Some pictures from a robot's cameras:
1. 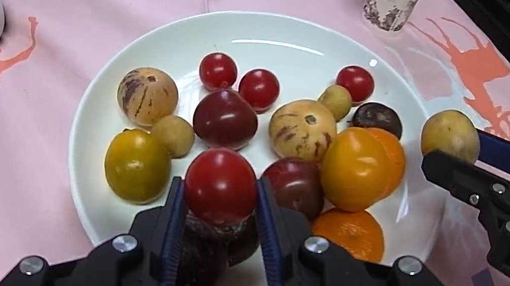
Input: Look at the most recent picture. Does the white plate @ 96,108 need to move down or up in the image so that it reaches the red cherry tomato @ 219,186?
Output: down
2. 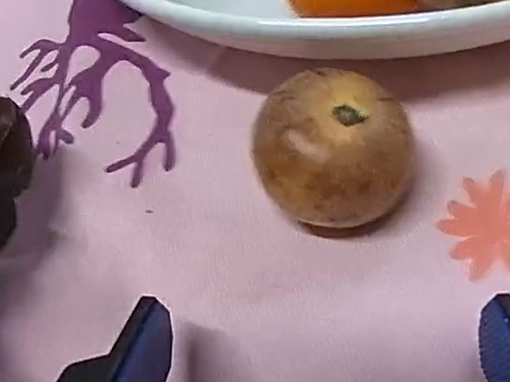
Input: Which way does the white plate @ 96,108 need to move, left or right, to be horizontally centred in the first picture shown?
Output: right
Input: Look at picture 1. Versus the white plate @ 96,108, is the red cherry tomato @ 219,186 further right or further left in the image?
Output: right
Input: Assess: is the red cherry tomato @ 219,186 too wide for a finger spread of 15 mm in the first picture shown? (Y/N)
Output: Y.
